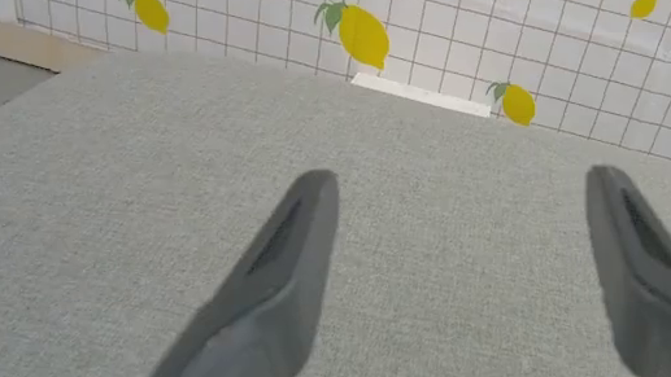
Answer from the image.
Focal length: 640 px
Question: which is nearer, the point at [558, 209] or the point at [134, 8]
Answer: The point at [558, 209].

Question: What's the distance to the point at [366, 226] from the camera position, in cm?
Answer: Approximately 33.8 centimetres.

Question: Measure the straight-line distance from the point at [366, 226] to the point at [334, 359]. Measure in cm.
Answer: Approximately 8.8 centimetres.

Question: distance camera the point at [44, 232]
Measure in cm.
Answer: Approximately 32.2 centimetres.

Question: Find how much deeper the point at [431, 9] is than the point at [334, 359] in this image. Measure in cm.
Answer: Approximately 64.1 centimetres.

